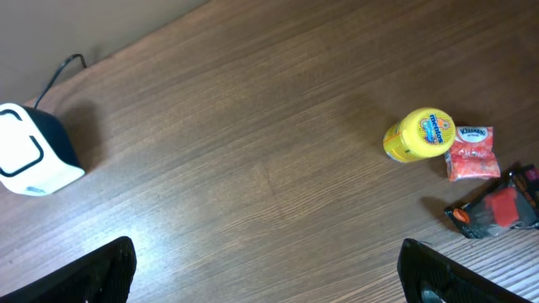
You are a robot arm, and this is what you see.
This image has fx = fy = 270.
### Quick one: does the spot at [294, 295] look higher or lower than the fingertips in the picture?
lower

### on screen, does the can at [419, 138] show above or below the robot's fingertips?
above

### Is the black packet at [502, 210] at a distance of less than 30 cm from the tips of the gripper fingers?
no

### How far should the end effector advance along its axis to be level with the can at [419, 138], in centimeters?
22 cm

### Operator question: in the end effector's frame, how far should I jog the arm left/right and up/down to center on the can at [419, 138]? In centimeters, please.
right by 17 cm; down by 4 cm

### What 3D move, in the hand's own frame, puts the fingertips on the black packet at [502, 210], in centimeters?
right by 30 cm; down by 14 cm; forward by 21 cm

